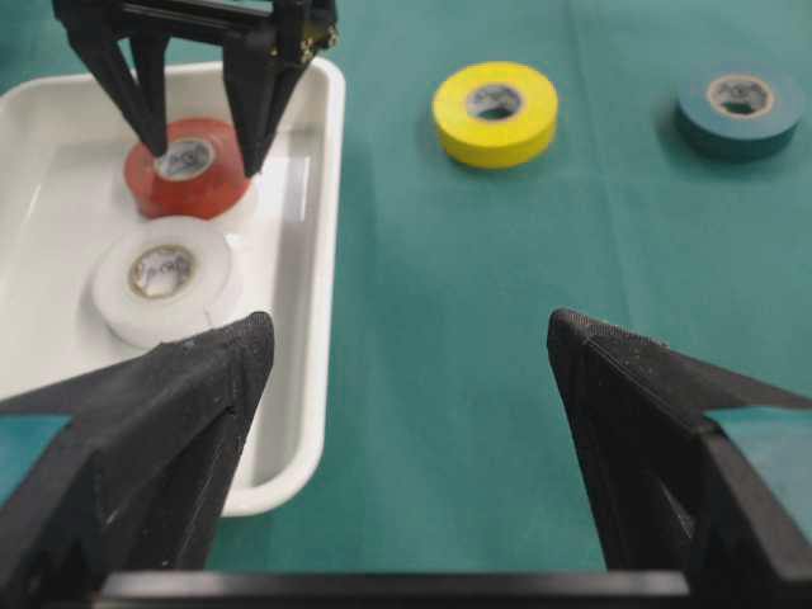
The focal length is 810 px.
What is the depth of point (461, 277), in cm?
44.7
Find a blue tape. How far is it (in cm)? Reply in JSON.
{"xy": [740, 113], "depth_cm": 49.4}
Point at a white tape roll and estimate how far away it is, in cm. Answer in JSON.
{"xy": [168, 284], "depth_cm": 44.4}
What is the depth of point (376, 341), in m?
0.427
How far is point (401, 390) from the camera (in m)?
0.408
